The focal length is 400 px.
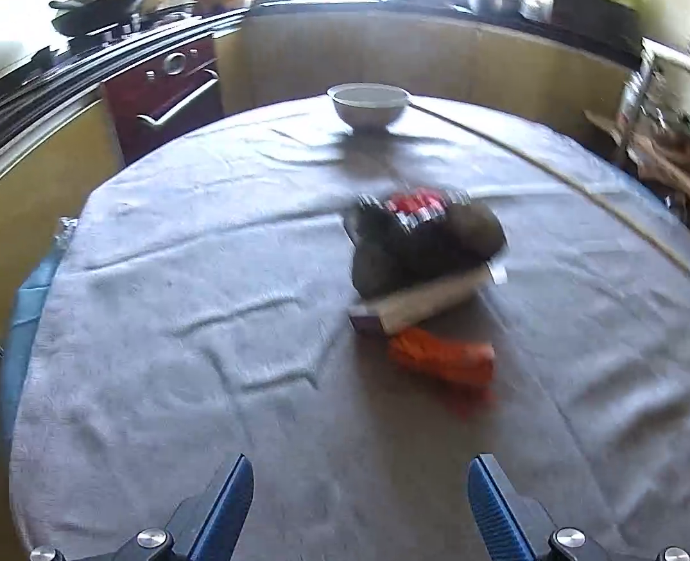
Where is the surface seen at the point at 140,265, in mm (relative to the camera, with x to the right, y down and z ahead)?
(-193, -22, 340)

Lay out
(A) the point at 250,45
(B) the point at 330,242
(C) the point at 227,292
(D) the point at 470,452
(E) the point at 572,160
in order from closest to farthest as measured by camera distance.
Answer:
(D) the point at 470,452 < (C) the point at 227,292 < (B) the point at 330,242 < (E) the point at 572,160 < (A) the point at 250,45

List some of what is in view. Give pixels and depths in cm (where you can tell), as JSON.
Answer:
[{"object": "bowl", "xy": [368, 104], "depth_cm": 50.1}, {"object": "long thin stick", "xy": [552, 172], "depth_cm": 49.3}, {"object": "white box", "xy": [423, 303], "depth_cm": 25.3}, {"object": "grey tablecloth", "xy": [229, 367], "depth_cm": 25.6}, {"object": "red wrapper", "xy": [416, 207]}, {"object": "orange wrapper", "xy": [441, 358], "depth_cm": 23.3}]

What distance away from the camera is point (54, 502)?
0.17m

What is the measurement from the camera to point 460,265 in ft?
0.84

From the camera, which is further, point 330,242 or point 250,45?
point 250,45

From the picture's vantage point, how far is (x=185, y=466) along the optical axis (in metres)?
0.20

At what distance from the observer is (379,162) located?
1.568 feet

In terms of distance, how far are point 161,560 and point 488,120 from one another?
2.389ft

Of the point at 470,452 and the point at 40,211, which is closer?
the point at 470,452

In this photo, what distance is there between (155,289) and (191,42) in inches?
33.67

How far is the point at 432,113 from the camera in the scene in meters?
0.64

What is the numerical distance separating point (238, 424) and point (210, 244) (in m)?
0.19

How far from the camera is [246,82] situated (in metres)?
1.34

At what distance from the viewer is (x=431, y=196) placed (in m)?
0.33

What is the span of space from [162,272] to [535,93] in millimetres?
1563

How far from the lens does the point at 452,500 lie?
0.19 meters

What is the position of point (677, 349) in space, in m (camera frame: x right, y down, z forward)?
(0.309, 0.045, 0.268)
